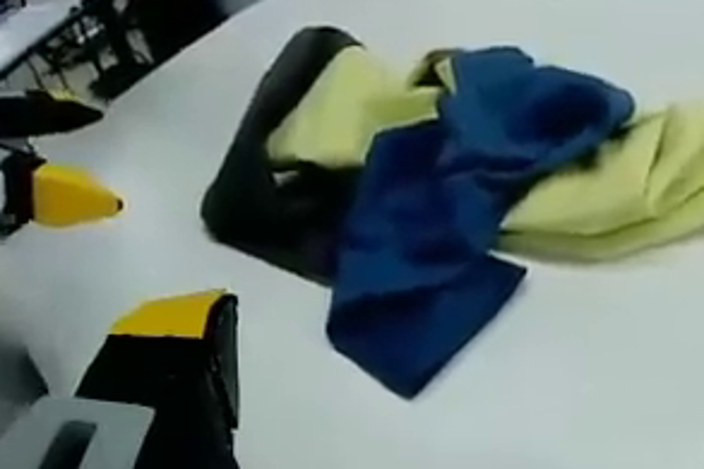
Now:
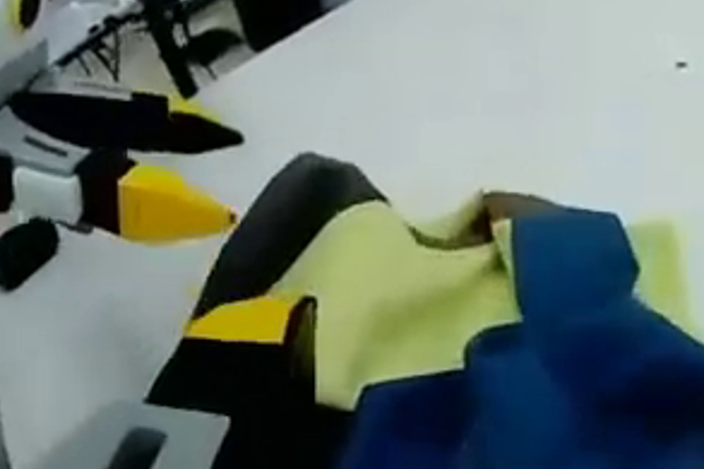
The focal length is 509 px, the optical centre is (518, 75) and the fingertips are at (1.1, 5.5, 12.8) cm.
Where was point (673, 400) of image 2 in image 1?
[568, 107]
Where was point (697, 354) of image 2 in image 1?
[583, 80]
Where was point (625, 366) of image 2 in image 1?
[534, 92]
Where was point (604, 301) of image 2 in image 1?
[516, 70]
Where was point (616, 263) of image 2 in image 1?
[521, 62]
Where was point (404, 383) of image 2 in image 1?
[397, 132]
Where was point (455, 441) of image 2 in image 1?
[435, 155]
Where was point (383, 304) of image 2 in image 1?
[373, 99]
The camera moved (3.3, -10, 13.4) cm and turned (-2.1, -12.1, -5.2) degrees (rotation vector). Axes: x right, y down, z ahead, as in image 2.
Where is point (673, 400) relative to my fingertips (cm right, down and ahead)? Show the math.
Same point in image 1: (568, 107)
Lens distortion: too large to triangulate
Depth by eye ≈ 14.4 cm
Right of the camera ≈ 5.4 cm
Down from the camera ≈ 11.2 cm
Offset = (right, down, depth) - fingertips = (5.4, 11.2, 14.4) - (1.1, 5.5, 12.8) = (4.3, 5.7, 1.6) cm
Would the fingertips close on that exact spot? no
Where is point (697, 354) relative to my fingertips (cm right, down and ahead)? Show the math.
Same point in image 1: (583, 80)
Lens distortion: too large to triangulate
Depth by eye ≈ 14.9 cm
Right of the camera ≈ 6.2 cm
Down from the camera ≈ 9.6 cm
Offset = (right, down, depth) - fingertips = (6.2, 9.6, 14.9) - (1.1, 5.5, 12.8) = (5.1, 4.1, 2.1) cm
Would the fingertips close on that exact spot? no
